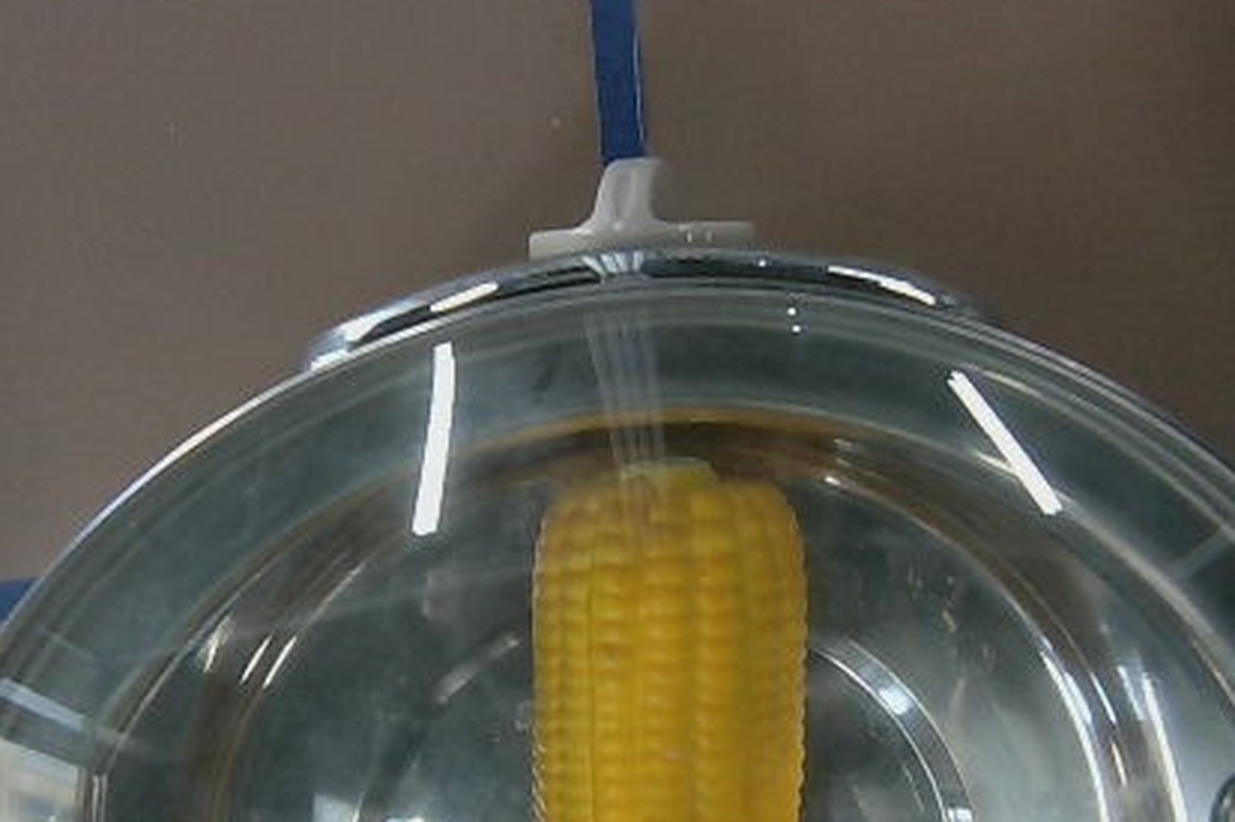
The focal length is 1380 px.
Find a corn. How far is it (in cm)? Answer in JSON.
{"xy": [668, 572], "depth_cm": 23.5}
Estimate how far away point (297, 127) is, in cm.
31.4
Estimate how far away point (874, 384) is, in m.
0.205
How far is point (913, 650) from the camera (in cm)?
28.7
